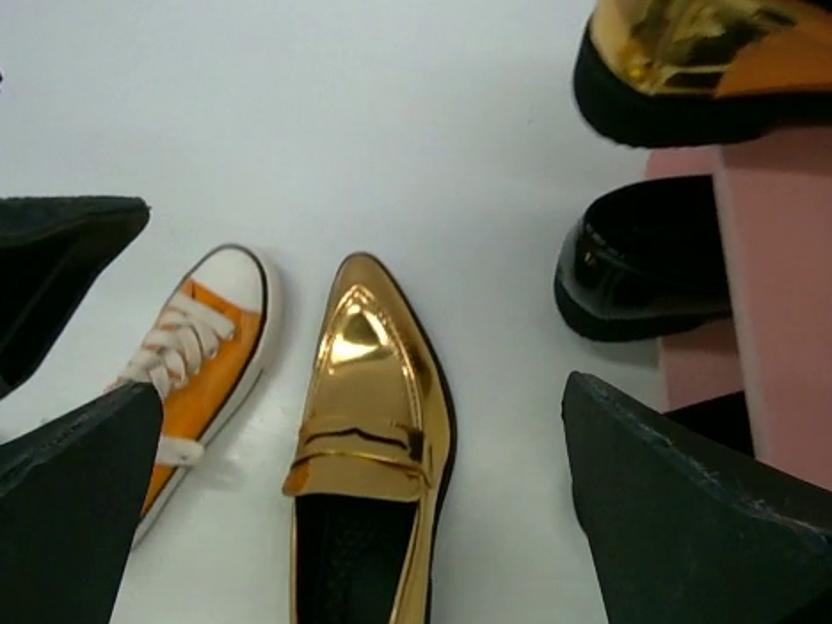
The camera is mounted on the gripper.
### To shrink the gap between the orange sneaker and the glossy black shoe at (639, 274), which way in the picture should the orange sneaker be slid, right or left?
right

### If a grasp were aimed at the exact centre of this view, on which side of the gripper would the orange sneaker be, left or right?
left

### Were the photo reflected across its vertical midline, where would the glossy black shoe end up, right or left?
left

### Printing this photo line by line beginning at the top, would the shiny gold loafer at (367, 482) start printing earlier than the glossy black shoe?
no

